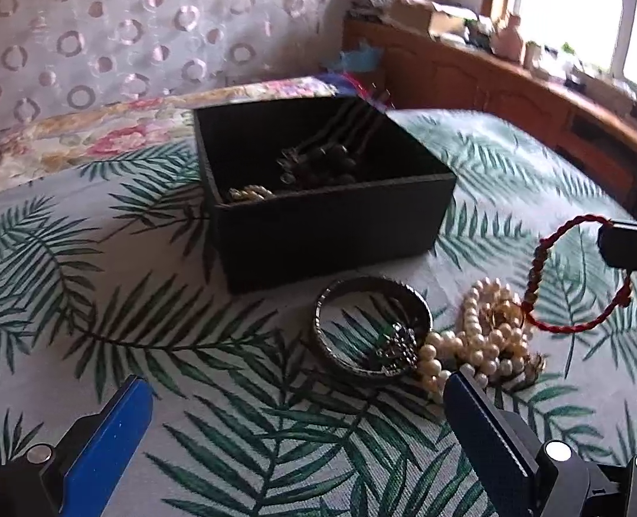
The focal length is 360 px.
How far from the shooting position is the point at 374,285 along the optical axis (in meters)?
0.191

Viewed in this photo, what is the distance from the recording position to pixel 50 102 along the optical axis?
1.416 m

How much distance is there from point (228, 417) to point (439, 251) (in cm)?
15.9

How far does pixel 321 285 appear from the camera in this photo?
19.4cm

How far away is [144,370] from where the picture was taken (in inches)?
5.78

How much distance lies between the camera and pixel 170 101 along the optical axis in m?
1.177

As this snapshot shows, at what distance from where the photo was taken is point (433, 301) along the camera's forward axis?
19.2 centimetres

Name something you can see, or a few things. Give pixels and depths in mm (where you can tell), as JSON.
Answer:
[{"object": "dotted curtain", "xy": [123, 3], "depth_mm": 1300}, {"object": "red cord bracelet", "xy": [552, 286]}, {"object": "pearl necklace", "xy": [477, 345]}, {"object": "black box", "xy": [329, 221], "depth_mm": 170}, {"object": "dark bangle", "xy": [373, 327]}, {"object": "leaf-print bedspread", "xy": [211, 439], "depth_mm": 128}]

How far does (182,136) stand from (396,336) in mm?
1000

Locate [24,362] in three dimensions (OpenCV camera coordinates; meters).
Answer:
(-0.152, 0.052, 0.137)

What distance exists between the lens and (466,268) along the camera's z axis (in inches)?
8.44

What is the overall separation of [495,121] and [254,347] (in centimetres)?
45.5

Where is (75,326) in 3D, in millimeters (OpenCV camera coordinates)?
(-127, 35, 158)

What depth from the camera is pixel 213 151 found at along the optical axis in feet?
0.795

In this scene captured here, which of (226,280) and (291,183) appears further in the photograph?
(291,183)

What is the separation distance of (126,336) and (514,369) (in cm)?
19.6

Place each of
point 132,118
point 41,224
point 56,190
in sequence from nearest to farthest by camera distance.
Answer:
point 41,224
point 56,190
point 132,118

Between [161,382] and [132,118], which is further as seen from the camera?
[132,118]
